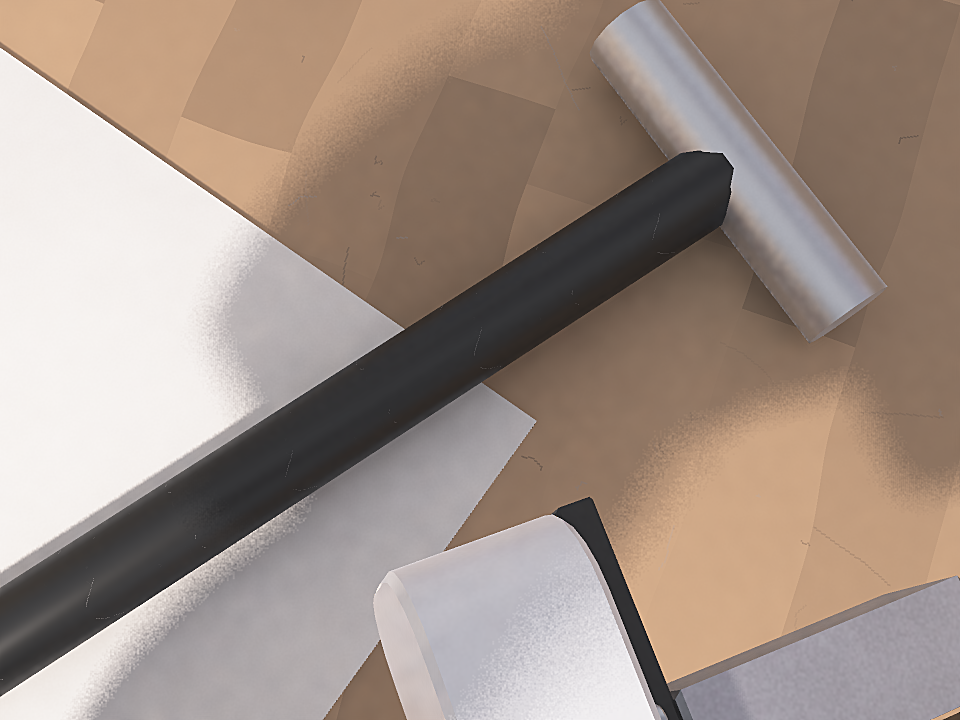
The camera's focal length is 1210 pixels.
How far back from the lens is the hammer at (470,339)?
(a) 556mm (b) 120mm (c) 200mm (d) 334mm
Answer: d
Tell me how far it is between the hammer at (470,339) and pixel (282,427).
(a) 30mm (b) 57mm
Answer: b
Which is closer: pixel (813,646), pixel (101,620)?
(a) pixel (101,620) (b) pixel (813,646)
Answer: b
Taking depth into account, what's the distance between pixel (267,521) and pixel (813,646)?
(a) 189mm (b) 403mm
Answer: a
Give me the range from the camera to pixel (908,602).
(a) 640mm (b) 180mm (c) 340mm (d) 1206mm
Answer: b
How far away from the viewer does pixel (37,657) sit?
(a) 316mm (b) 191mm
Answer: a
Estimate the distance between the camera and pixel (386,428).
(a) 332mm (b) 659mm
Answer: a
What is the depth value of pixel (267,521)?
(a) 721mm (b) 153mm (c) 1565mm (d) 332mm
Answer: d
